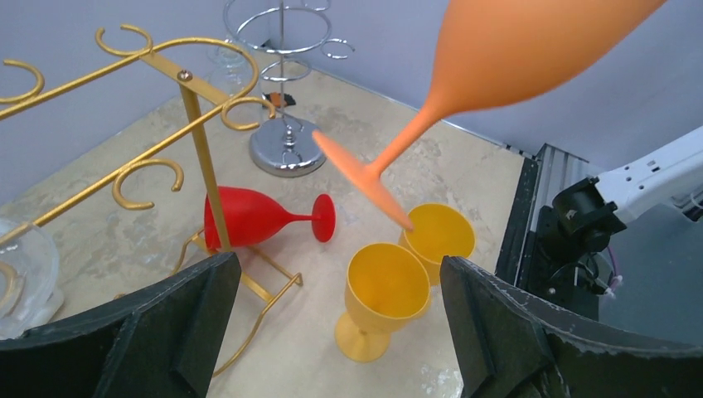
fingertip-to-gold rack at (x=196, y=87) lateral offset: 10.0 centimeters to the left.
